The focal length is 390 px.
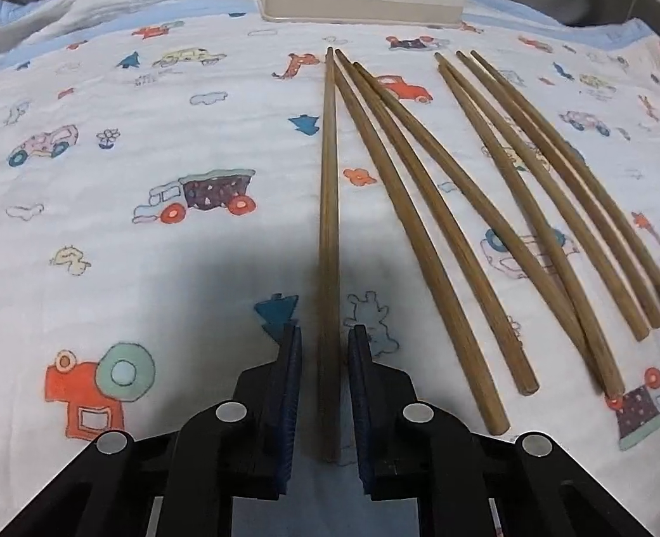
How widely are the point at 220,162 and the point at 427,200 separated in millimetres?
97

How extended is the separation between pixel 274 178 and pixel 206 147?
0.132 ft

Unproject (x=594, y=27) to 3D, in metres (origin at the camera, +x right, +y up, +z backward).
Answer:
(0.404, 0.352, -0.404)

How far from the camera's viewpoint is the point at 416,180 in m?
0.18

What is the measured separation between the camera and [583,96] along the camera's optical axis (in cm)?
26.9

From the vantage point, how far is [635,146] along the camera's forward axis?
0.779ft

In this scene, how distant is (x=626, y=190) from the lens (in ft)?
0.66

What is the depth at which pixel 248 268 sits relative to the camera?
14.3 cm

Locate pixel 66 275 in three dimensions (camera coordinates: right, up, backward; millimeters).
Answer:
(-105, -5, -131)

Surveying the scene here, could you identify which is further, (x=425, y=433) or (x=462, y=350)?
(x=462, y=350)

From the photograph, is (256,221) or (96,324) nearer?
(96,324)

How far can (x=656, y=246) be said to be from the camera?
17.6 cm

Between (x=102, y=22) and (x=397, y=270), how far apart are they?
33.9 centimetres

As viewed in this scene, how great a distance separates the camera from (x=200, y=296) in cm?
13.4

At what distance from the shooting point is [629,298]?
14.8 centimetres

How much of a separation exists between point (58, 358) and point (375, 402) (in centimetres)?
11.0

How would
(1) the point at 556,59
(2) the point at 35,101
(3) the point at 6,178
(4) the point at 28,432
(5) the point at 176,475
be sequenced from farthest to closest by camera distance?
1. (1) the point at 556,59
2. (2) the point at 35,101
3. (3) the point at 6,178
4. (4) the point at 28,432
5. (5) the point at 176,475

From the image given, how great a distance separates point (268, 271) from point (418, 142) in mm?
112

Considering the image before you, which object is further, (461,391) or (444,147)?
(444,147)

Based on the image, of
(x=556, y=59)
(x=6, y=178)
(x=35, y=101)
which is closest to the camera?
(x=6, y=178)

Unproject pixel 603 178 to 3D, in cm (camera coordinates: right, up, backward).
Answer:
(17.7, 5.4, -20.3)

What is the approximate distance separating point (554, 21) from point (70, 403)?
63.2 centimetres

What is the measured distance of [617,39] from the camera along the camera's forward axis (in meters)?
0.37
